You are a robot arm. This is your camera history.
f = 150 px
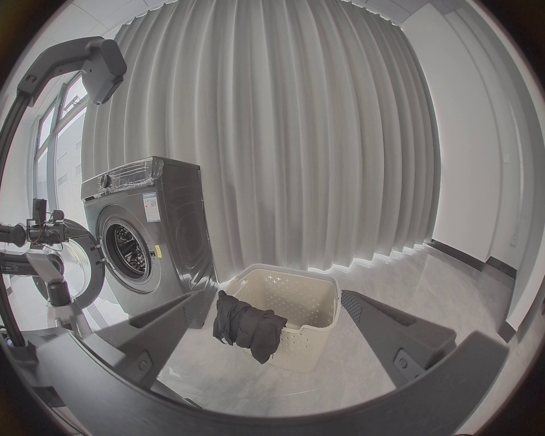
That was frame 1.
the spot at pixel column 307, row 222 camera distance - 0.938 metres.
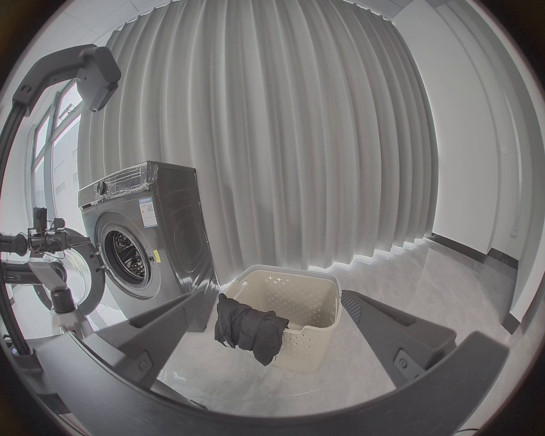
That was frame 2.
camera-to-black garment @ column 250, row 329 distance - 0.346 metres.
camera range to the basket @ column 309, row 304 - 0.579 metres.
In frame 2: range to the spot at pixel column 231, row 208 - 0.906 metres.
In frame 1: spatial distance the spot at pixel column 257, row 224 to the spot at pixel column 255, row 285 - 0.456 metres.
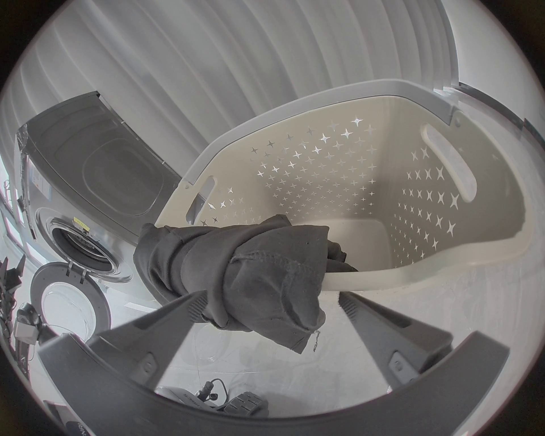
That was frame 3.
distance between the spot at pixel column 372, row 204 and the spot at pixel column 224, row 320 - 0.393 metres.
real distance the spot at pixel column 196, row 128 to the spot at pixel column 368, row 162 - 0.599 metres.
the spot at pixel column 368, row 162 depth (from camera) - 0.246 metres.
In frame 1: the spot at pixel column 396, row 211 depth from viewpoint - 1.002 metres.
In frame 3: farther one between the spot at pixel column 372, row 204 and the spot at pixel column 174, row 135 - The spot at pixel column 174, row 135.
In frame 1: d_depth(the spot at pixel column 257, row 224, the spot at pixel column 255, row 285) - 0.372 metres.
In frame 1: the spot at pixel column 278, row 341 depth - 0.337 metres.
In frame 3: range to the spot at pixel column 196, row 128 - 0.488 metres.
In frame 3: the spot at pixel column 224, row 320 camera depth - 0.098 metres.
